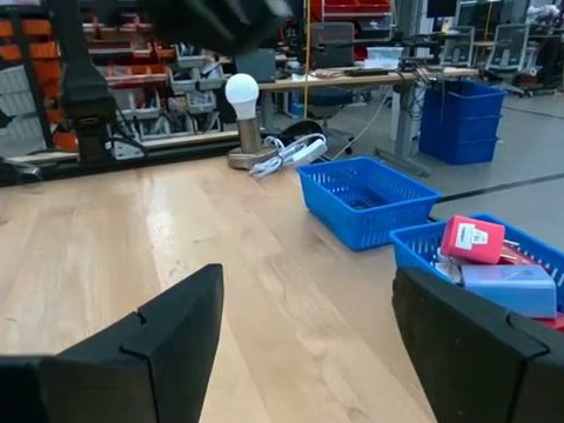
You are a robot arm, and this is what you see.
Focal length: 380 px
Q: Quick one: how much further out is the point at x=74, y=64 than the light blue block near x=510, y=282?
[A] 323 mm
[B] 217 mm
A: A
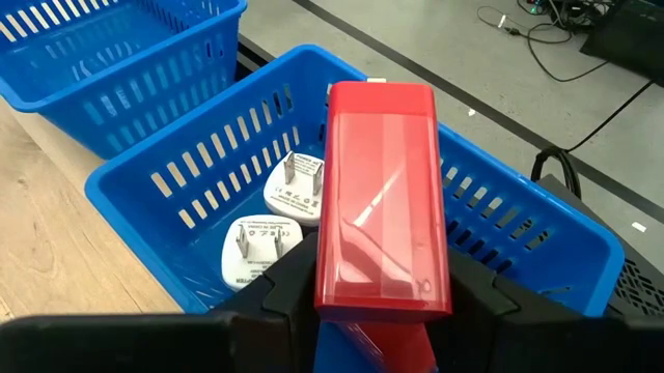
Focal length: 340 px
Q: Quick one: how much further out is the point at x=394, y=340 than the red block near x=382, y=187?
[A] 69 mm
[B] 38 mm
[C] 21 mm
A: B
